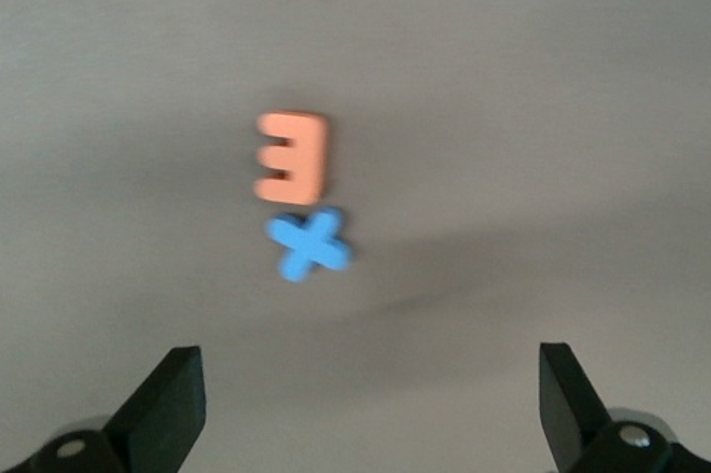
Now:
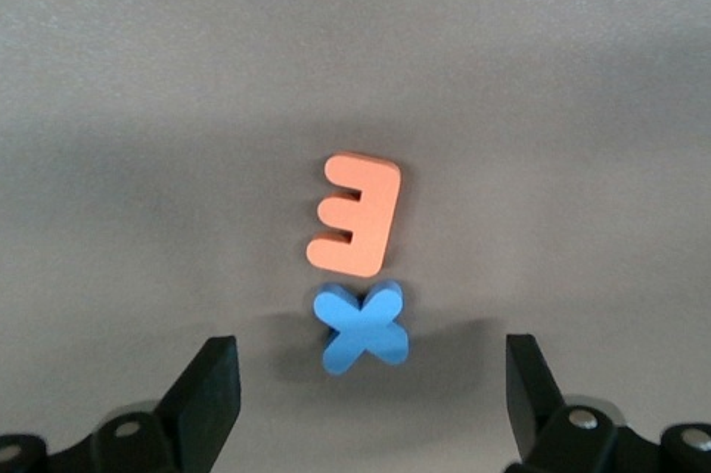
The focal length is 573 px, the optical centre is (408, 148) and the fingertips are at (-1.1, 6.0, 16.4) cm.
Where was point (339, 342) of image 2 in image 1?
[293, 256]
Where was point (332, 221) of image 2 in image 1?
[272, 164]
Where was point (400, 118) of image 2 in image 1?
[318, 80]
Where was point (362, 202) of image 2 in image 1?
[295, 148]
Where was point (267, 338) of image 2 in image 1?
[235, 258]
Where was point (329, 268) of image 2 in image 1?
[275, 200]
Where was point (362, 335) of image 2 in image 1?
[311, 250]
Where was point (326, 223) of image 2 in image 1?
[267, 166]
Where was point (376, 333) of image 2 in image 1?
[323, 248]
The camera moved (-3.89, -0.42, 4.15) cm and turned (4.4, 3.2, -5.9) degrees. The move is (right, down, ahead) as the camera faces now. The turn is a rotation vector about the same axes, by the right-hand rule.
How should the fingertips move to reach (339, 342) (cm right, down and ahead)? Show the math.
Match in image 1: (293, 256)
Lens distortion: small
Without the rotation = (293, 256) rotated by (-4.4, -3.2, 5.9) degrees = (244, 289)
Disparity in x = 244 - 339 = -95 px
Pixels from centre = 244 - 408 = -164 px
Depth = (focal length * move right - pixels from centre * move ahead) / disparity = (573 * (-3.89) - (-164) * 4.15) / (-95) = (-2228.97 - (-680.6)) / (-95) = -1548.37 / (-95) = 16.3 cm
Right of the camera = (x - centre x) * depth / focal length = (339 - 408) * 16.3 / 573 = -2.0 cm
Down from the camera = (y - centre y) * depth / focal length = (342 - 148) * 16.3 / 573 = 5.5 cm
From the fingertips = (right, down, depth) - fingertips = (-2.0, 5.5, 16.3) - (-1.1, 6.0, 16.4) = (-0.9, -0.5, -0.1) cm
Would closing now pinch that exact spot? yes
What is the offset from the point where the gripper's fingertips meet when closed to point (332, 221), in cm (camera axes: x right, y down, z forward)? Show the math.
Match in image 1: (272, 164)
Lens distortion: small
Without the rotation = (272, 164) rotated by (-4.4, -3.2, 5.9) degrees = (234, 193)
Disparity in x = 234 - 332 = -98 px
Pixels from centre = 234 - 408 = -174 px
Depth = (focal length * move right - pixels from centre * move ahead) / disparity = (573 * (-3.89) - (-174) * 4.15) / (-98) = (-2228.97 - (-722.1)) / (-98) = -1506.87 / (-98) = 15.4 cm
Right of the camera = (x - centre x) * depth / focal length = (332 - 408) * 15.4 / 573 = -2.0 cm
Down from the camera = (y - centre y) * depth / focal length = (221 - 148) * 15.4 / 573 = 2.0 cm
From the fingertips = (right, down, depth) - fingertips = (-2.0, 2.0, 15.4) - (-1.1, 6.0, 16.4) = (-0.9, -4.0, -1.0) cm
Would closing now pinch that exact spot? no
